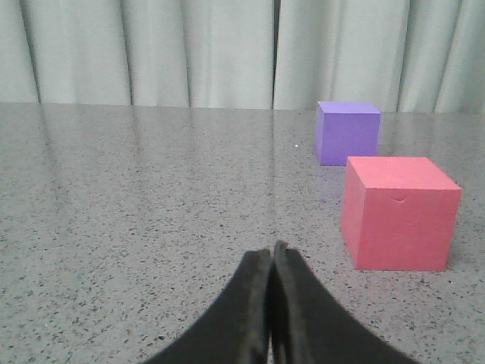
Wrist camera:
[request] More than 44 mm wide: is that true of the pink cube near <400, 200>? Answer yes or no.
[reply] yes
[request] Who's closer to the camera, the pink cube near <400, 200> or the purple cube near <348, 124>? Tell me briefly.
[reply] Should be the pink cube.
